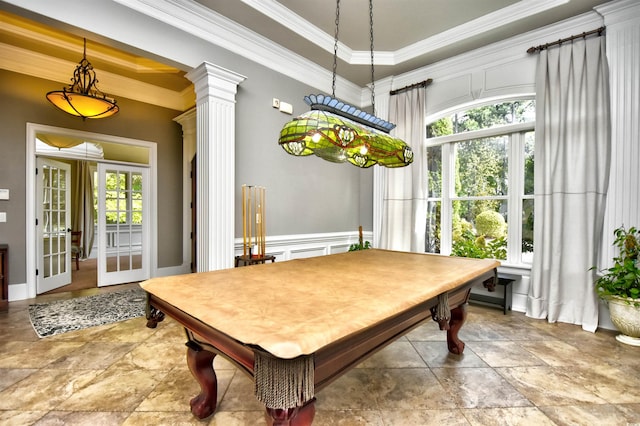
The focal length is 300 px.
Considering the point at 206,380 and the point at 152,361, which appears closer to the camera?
the point at 206,380

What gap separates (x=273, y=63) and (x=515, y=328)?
13.1 ft

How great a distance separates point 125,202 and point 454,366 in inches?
207

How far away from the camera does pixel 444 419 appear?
163 cm

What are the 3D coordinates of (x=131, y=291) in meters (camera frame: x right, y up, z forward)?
(-2.74, -1.14, 4.30)

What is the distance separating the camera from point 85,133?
4344mm

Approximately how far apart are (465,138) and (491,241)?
1390 mm

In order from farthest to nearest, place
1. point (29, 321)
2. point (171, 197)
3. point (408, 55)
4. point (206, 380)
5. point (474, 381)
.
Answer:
point (171, 197) → point (408, 55) → point (29, 321) → point (474, 381) → point (206, 380)

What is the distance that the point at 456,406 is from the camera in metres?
1.74

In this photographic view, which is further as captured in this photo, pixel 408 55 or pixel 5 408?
pixel 408 55

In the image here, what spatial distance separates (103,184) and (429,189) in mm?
4985

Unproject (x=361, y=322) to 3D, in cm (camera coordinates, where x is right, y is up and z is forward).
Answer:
(15, -39, 105)

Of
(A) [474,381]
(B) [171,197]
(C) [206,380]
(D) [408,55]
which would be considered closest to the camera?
(C) [206,380]

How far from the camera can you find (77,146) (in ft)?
15.2

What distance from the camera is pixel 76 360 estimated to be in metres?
2.26

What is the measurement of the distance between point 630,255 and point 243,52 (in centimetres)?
436

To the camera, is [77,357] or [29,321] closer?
[77,357]

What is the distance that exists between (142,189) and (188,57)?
2.93 m

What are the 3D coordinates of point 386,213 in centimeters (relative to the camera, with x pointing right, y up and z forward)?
(100, -1, 444)

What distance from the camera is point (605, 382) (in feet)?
6.57

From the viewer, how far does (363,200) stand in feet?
16.0

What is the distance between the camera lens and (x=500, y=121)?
3705 mm

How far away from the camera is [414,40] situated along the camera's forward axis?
375 centimetres
